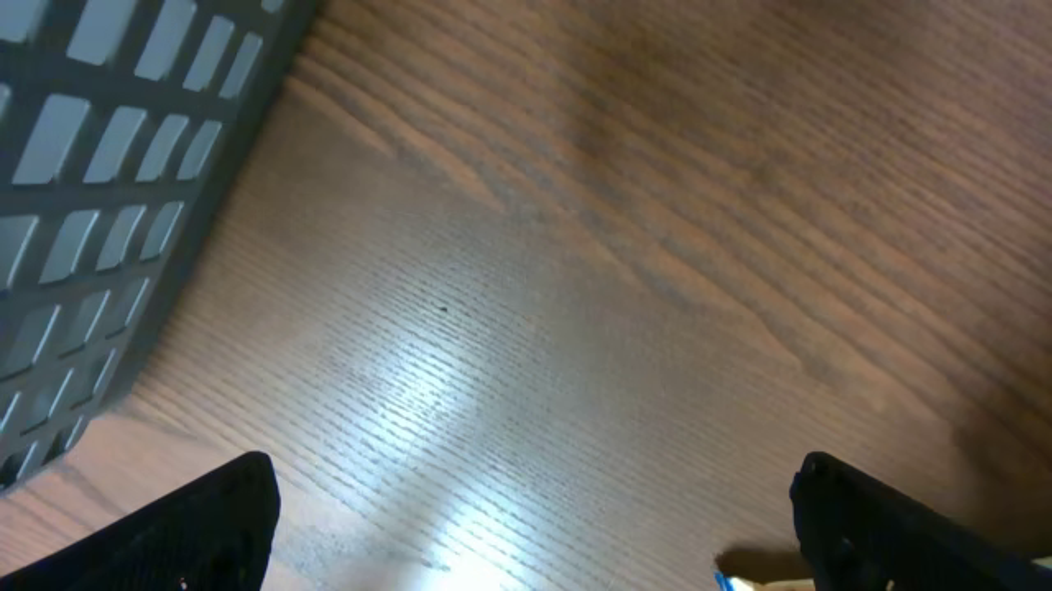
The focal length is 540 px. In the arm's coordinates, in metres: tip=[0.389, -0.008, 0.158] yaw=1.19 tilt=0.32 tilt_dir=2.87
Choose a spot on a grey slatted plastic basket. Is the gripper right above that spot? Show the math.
Grey slatted plastic basket: pixel (140, 79)
Spot straight below the gripper: (540, 319)
Error right in the picture: about -0.114 m
Error up in the picture: about 0.087 m
Picture right, in the arm's axes = (cos(yaw), sin(yaw)) = (cos(1.19), sin(1.19)) = (0.372, 0.928)
Picture up, in the arm's axes = (-sin(yaw), cos(yaw)) = (-0.928, 0.372)
Move = error right * picture right + error up * picture up = -0.114 * (0.372, 0.928) + 0.087 * (-0.928, 0.372) = (-0.123, -0.073) m
Target = tip + move = (0.389, -0.008) + (-0.123, -0.073) = (0.266, -0.081) m
Length of the move = sqrt((-0.123)^2 + (-0.073)^2) = 0.143 m
Lined up (within 0.02 m)? 0.143 >= 0.02, so no
